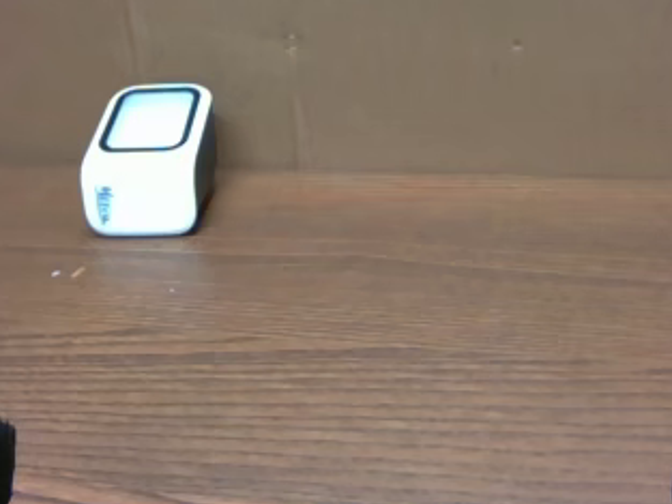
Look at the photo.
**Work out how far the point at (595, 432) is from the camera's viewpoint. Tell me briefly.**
Estimated at 34.8 centimeters.

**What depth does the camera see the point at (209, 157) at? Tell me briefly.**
Approximately 58.7 centimeters.

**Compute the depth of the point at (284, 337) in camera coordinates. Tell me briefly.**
About 43.0 centimeters from the camera.

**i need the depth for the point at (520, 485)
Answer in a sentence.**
It's 32.3 centimeters away.

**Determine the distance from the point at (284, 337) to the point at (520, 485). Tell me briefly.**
Best guess: 16.6 centimeters.

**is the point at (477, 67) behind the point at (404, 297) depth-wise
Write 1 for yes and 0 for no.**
1

